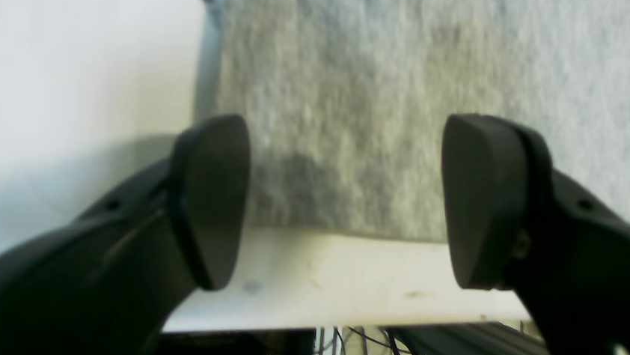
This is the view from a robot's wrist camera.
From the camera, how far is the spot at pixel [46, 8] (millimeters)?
118 millimeters from the camera.
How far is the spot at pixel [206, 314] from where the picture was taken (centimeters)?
Estimated at 13 centimeters.
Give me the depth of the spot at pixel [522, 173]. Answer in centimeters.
8 centimeters from the camera.
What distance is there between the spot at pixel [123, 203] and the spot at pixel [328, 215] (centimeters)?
Estimated: 7 centimeters.
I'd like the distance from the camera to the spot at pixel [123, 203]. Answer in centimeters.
Close to 8 centimeters.
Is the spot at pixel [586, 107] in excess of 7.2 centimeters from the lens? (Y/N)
Y
